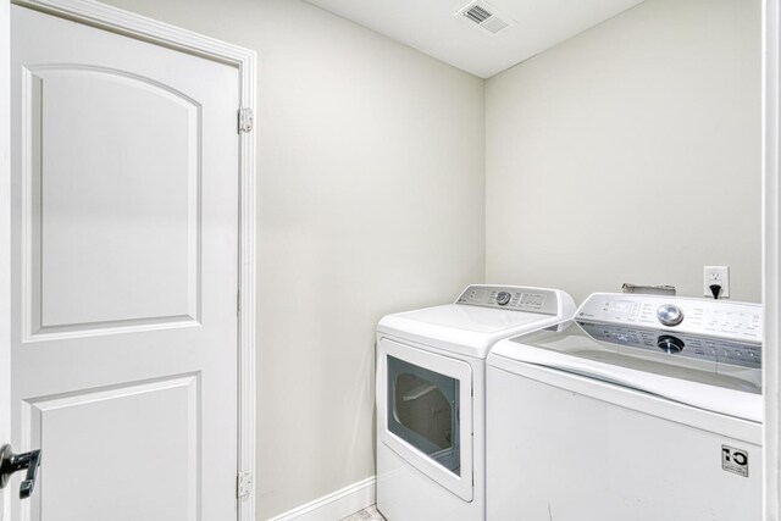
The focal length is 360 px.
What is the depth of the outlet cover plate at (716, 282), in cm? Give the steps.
Opposite edges: (716, 265), (716, 299)
True size ≈ 13.9 cm
Apparent size = 299 - 265 = 34 px
Depth = focal length * true size / apparent size = 360 * 13.9 / 34 = 147.2 cm
